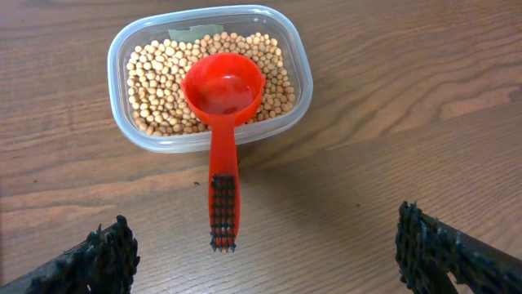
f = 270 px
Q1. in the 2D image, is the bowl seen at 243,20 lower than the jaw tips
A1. no

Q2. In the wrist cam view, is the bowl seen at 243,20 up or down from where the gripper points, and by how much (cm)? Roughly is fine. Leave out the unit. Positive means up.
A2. 8

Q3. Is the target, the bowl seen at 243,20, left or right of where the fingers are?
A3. left

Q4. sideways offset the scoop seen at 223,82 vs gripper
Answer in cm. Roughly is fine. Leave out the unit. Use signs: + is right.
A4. -3

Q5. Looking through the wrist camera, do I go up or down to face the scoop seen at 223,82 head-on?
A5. up

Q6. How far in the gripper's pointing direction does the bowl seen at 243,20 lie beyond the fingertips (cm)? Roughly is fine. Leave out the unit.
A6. 19

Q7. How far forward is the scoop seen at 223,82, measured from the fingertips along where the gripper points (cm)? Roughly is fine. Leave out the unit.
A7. 17

